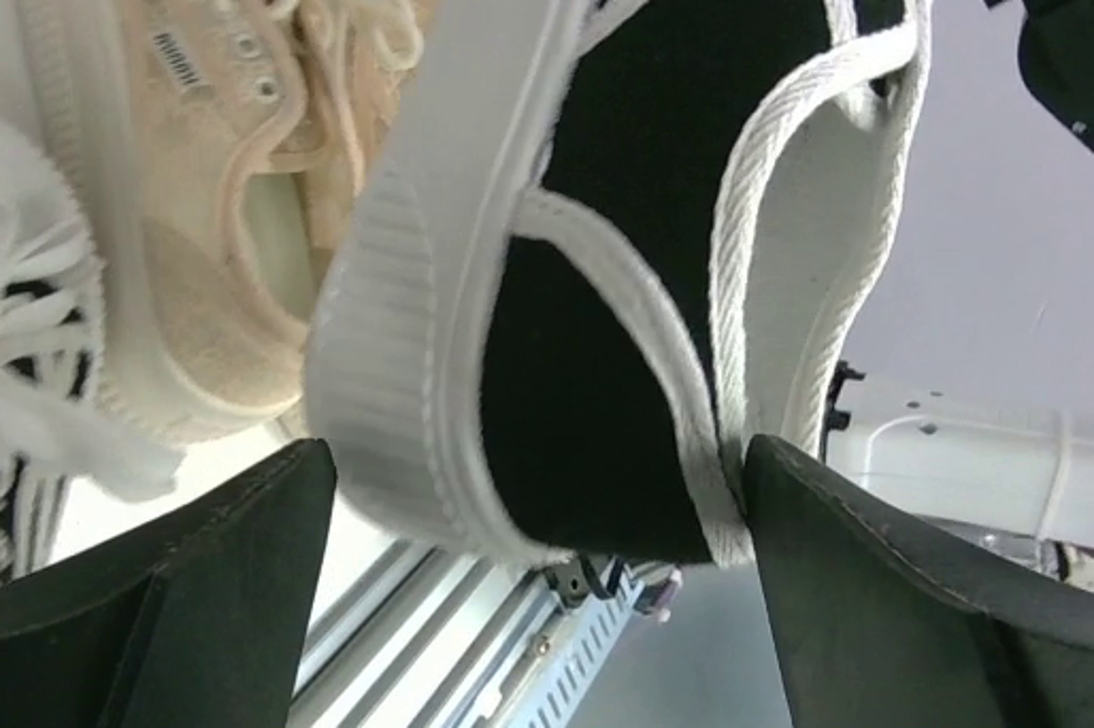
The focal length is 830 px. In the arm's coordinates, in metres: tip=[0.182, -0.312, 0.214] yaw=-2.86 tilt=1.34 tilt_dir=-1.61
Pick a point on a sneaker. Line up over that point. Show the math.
Sneaker: at (607, 267)
Where the gripper would land: (44, 523)
Error right in the image: about -0.017 m (as if seen from straight overhead; perspective puts the point's pixel right of the landing spot)
Error up in the image: about 0.025 m
Image right, in the arm's axes = (cos(yaw), sin(yaw)) = (cos(-2.86), sin(-2.86)) = (-0.961, -0.278)
Image up, in the arm's axes = (-sin(yaw), cos(yaw)) = (0.278, -0.961)
Move = error right * image right + error up * image up = -0.017 * (-0.961, -0.278) + 0.025 * (0.278, -0.961) = (0.023, -0.019) m
New position = tip + move = (0.182, -0.312) + (0.023, -0.019) = (0.205, -0.331) m
Distance to move = sqrt(0.023^2 + (-0.019)^2) = 0.030 m
Lined up before the move (within 0.02 m)? 0.030 >= 0.02, so no
